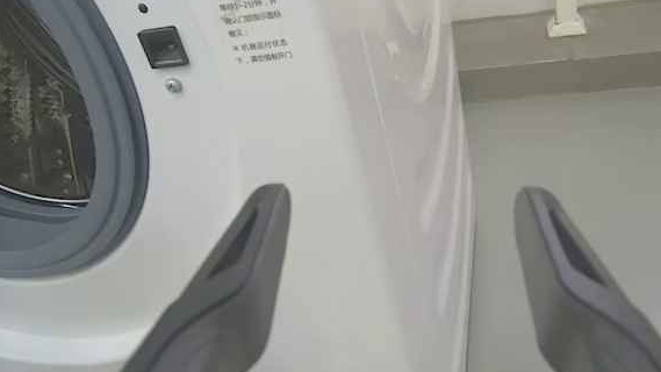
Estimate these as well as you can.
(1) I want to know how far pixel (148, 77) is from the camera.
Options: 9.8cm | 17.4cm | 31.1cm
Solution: 31.1cm
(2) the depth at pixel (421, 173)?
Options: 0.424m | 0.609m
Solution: 0.424m
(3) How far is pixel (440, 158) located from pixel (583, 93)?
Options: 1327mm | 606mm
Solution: 606mm
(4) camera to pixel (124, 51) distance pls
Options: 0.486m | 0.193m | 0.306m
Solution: 0.306m
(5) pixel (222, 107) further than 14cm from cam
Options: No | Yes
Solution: Yes
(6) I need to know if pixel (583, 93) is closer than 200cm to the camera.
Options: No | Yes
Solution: Yes
